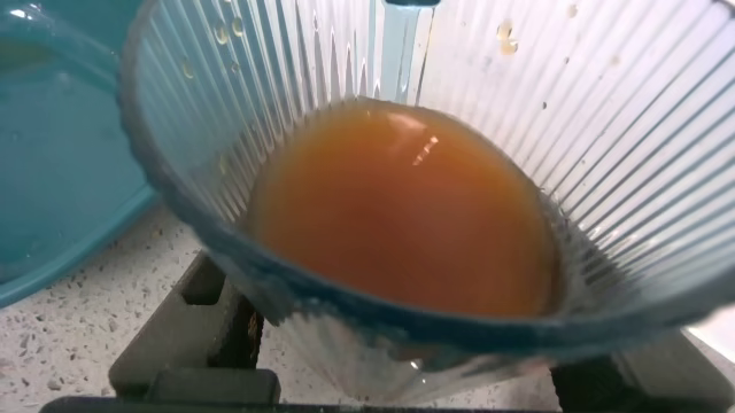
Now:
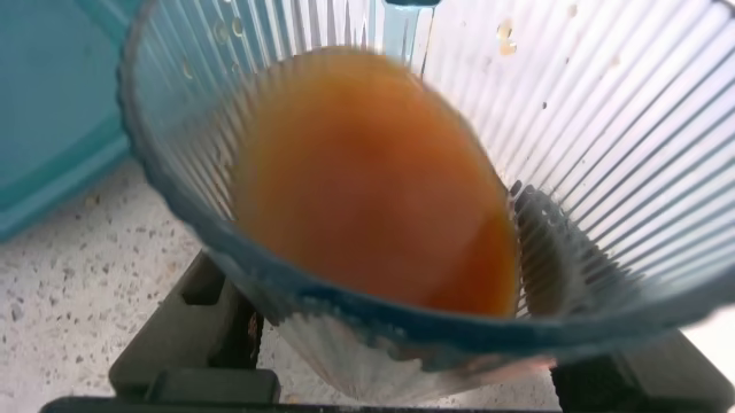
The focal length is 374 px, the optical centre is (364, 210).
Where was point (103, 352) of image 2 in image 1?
hidden
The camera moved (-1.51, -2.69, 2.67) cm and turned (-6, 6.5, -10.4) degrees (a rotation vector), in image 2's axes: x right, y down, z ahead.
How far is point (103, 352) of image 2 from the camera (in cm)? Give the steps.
Same point in image 1: hidden, so can't triangulate
Depth ≈ 15.5 cm
